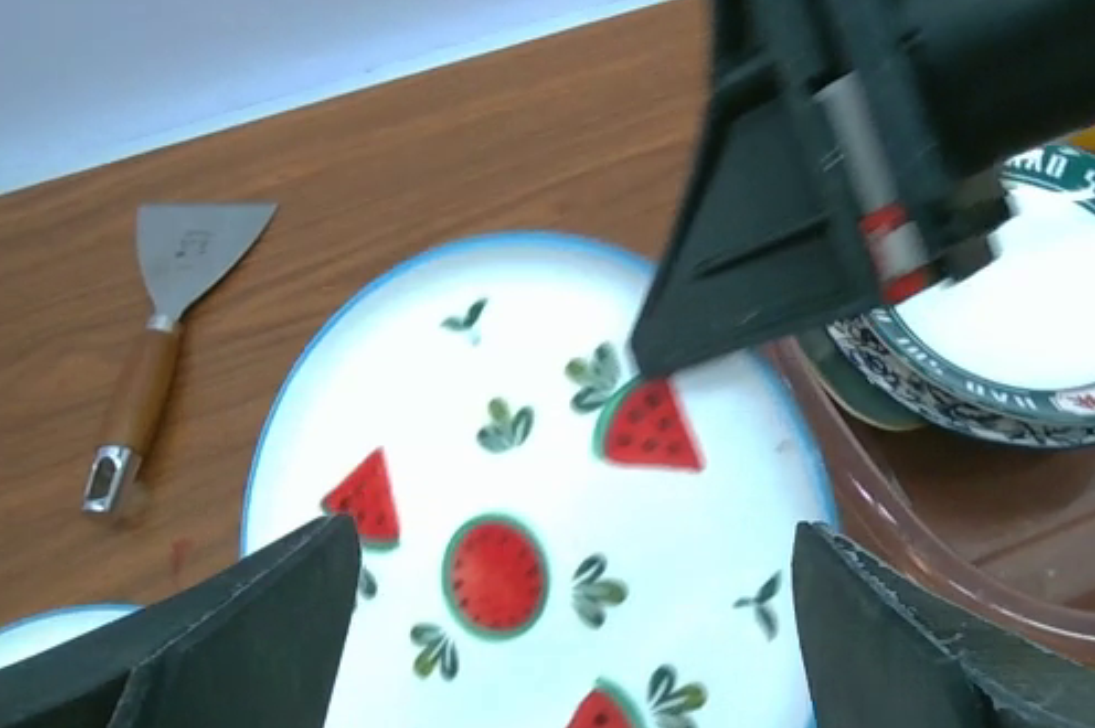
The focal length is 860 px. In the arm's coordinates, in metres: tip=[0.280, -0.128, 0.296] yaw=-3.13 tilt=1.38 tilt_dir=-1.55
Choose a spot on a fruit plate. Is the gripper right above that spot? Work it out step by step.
Fruit plate: at (568, 718)
Going straight down, the gripper lands at: (594, 706)
Gap right in the image ≈ -0.008 m
Gap up in the image ≈ -0.003 m
Image right, in the arm's axes = (cos(yaw), sin(yaw)) = (cos(-3.13), sin(-3.13)) = (-1.000, -0.012)
Image up, in the arm's axes = (-sin(yaw), cos(yaw)) = (0.012, -1.000)
Move = gap right × image right + gap up × image up = -0.008 × (-1.000, -0.012) + (-0.003) × (0.012, -1.000) = (0.008, 0.003) m
Target = tip + move = (0.280, -0.128) + (0.008, 0.003) = (0.288, -0.125) m
Distance to move = √(0.008² + 0.003²) = 0.009 m
Lined up (within 0.02 m)? 0.009 < 0.02, so yes
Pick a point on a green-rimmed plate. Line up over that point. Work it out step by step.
Green-rimmed plate: at (1093, 320)
Going straight down, the gripper lands at: (594, 706)
Gap right in the image ≈ 0.263 m
Gap up in the image ≈ 0.218 m
Image right, in the arm's axes = (cos(yaw), sin(yaw)) = (cos(-3.13), sin(-3.13)) = (-1.000, -0.012)
Image up, in the arm's axes = (-sin(yaw), cos(yaw)) = (0.012, -1.000)
Move = gap right × image right + gap up × image up = 0.263 × (-1.000, -0.012) + 0.218 × (0.012, -1.000) = (-0.260, -0.221) m
Target = tip + move = (0.280, -0.128) + (-0.260, -0.221) = (0.020, -0.349) m
Distance to move = √((-0.260)² + (-0.221)²) = 0.341 m
Lined up before moving (within 0.02 m)? 0.341 ≥ 0.02, so no
